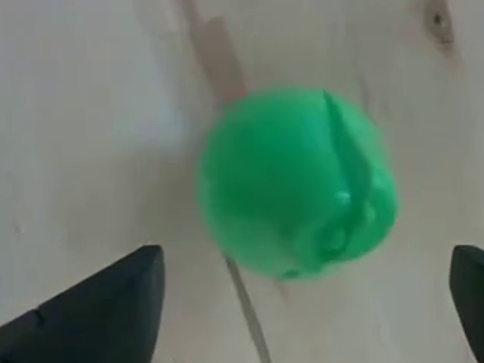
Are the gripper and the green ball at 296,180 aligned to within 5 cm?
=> Yep
